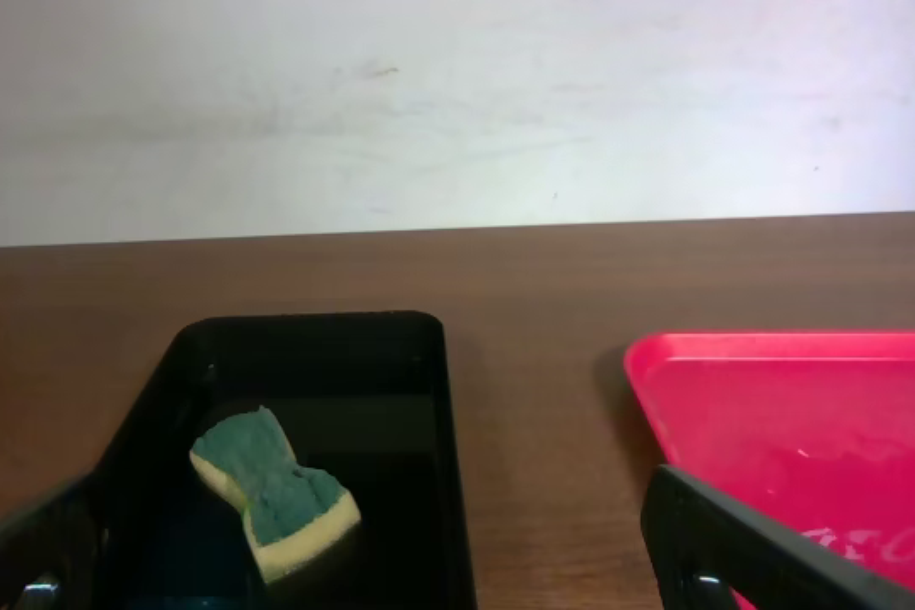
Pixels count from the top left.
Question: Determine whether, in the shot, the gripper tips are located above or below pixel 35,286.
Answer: Below

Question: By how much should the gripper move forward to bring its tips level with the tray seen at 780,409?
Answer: 20.8 centimetres

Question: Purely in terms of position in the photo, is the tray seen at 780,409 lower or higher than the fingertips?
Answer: Higher

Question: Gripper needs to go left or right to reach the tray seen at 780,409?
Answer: Right

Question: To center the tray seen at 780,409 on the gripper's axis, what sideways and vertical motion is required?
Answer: 25.2 centimetres right, then 13.6 centimetres down

